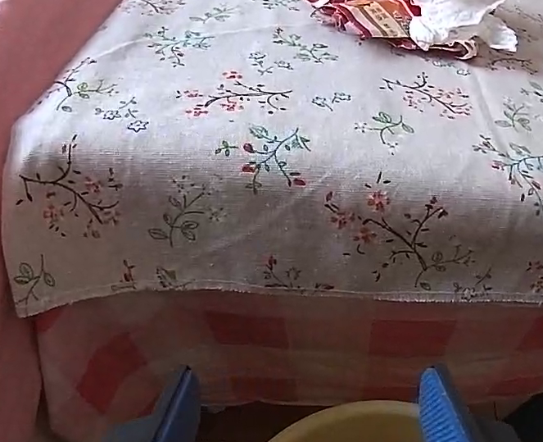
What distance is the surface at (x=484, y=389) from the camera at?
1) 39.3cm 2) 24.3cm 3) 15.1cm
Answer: 1
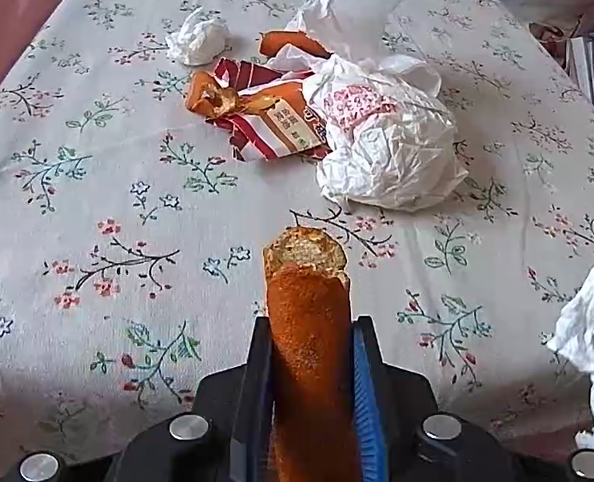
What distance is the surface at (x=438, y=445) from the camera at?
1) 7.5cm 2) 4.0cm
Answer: 1
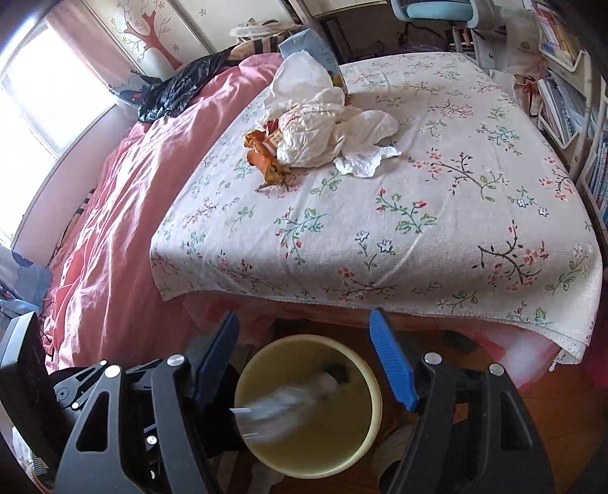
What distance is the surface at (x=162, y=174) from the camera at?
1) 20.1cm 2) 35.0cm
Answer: 2
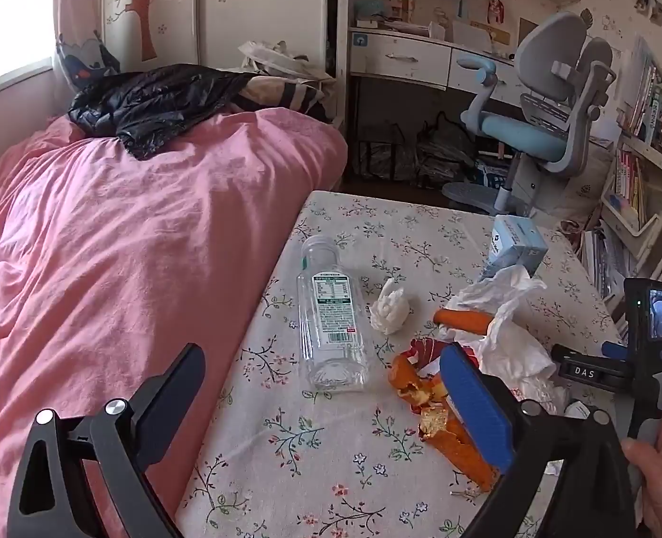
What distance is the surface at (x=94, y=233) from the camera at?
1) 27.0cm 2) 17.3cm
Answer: 1
